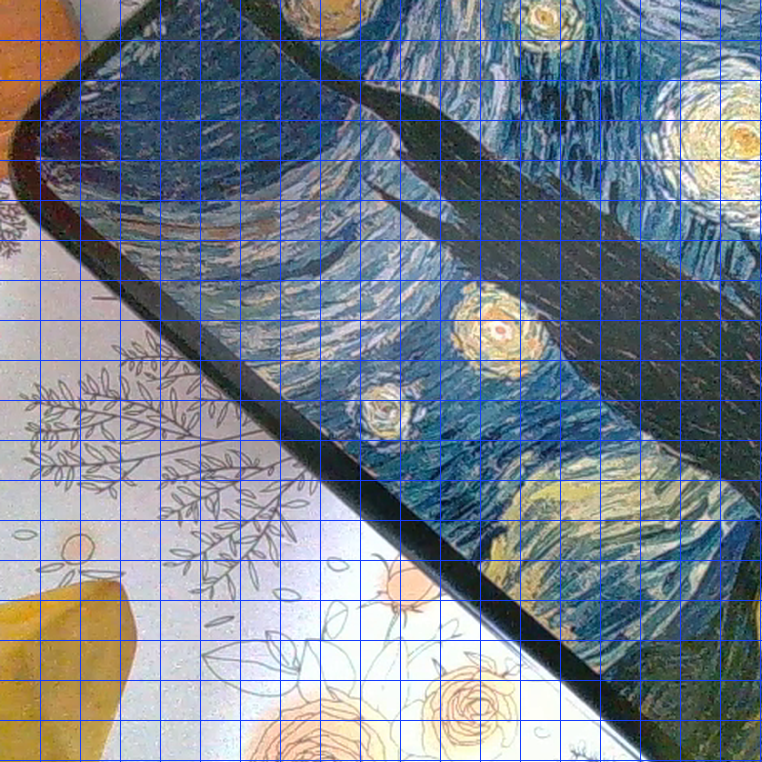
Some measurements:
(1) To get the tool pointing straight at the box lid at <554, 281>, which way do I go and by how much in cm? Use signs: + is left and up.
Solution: -1.8, 4.2
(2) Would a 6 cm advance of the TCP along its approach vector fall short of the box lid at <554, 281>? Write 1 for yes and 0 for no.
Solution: 0
